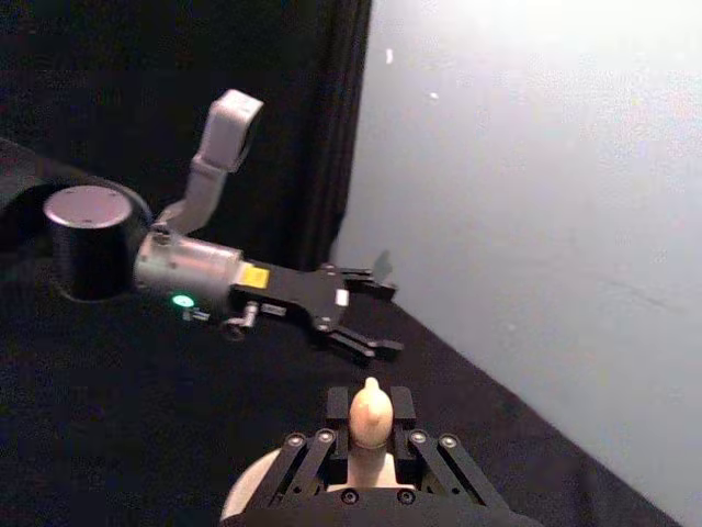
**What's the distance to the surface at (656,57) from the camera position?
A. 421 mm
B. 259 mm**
A

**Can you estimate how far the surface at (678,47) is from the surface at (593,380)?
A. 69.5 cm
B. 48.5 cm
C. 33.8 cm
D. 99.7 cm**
C

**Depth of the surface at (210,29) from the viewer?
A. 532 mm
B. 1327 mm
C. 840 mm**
C

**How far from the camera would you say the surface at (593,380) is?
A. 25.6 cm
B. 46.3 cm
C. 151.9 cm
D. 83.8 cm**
B

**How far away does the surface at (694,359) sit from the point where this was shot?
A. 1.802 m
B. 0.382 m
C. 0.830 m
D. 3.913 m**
B

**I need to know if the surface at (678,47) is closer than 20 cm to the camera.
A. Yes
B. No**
B

